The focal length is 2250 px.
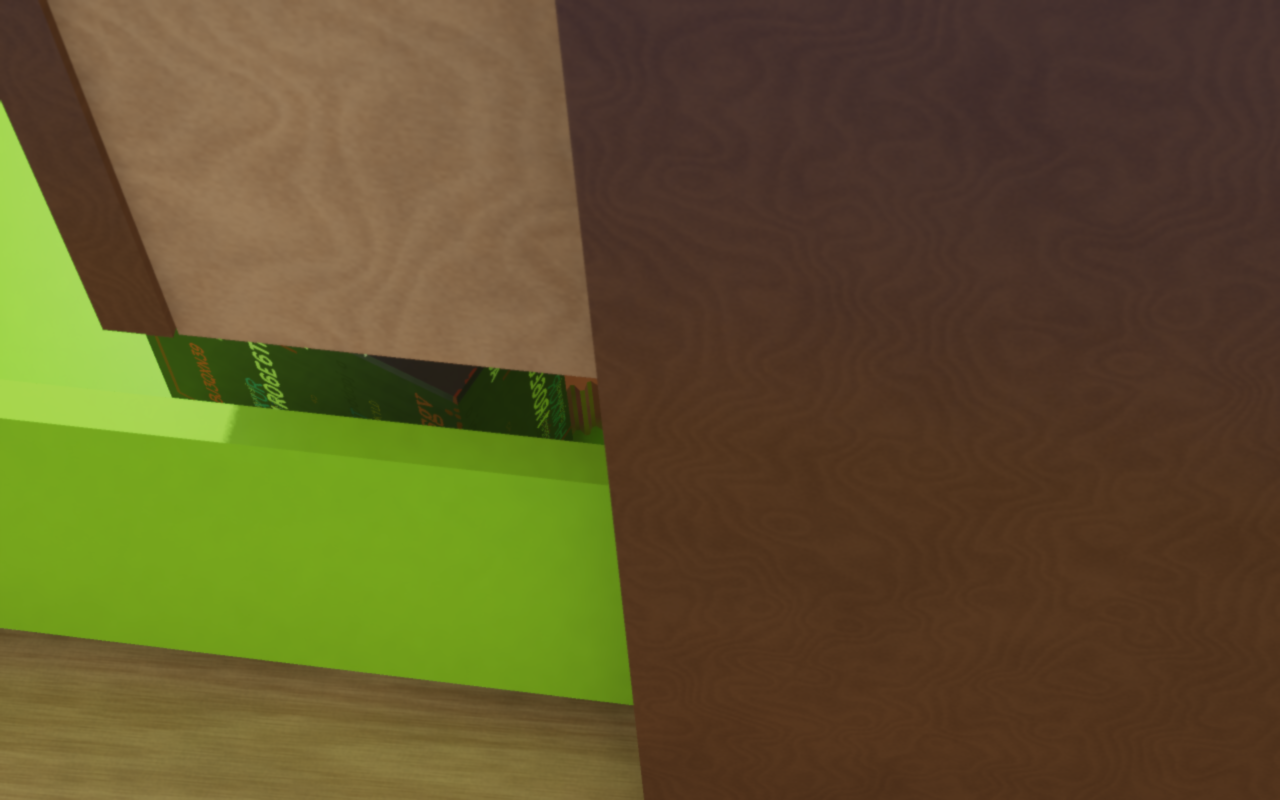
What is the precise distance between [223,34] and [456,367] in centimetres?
13.3

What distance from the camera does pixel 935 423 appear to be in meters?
0.32

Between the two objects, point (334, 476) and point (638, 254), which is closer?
point (638, 254)

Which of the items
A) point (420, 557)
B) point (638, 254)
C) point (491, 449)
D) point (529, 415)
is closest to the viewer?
point (638, 254)

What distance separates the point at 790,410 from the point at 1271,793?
5.79 inches

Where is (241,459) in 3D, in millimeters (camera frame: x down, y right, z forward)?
(11, -72, 403)

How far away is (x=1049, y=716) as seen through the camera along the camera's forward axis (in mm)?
398

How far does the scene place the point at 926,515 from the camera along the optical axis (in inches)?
13.52

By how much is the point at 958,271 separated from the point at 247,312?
127 millimetres

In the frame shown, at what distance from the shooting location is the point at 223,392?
48.0 cm

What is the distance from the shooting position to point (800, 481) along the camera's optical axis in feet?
1.12

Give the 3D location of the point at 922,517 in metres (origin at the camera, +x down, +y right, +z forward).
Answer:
(0.018, 0.043, 0.344)

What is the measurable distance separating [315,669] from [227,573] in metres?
0.05

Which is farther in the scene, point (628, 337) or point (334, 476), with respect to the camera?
point (334, 476)

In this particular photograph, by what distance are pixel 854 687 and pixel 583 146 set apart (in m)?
0.15

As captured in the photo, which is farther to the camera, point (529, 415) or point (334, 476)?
point (529, 415)

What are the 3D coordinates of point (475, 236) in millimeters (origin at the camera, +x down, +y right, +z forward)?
(-24, -24, 333)

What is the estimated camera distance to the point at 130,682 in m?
0.49

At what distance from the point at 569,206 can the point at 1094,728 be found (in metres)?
0.15

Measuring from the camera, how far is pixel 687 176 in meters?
0.28

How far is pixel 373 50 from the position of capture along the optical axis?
299 millimetres

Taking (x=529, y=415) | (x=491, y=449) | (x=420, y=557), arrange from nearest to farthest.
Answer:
(x=491, y=449), (x=420, y=557), (x=529, y=415)

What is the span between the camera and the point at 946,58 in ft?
0.83
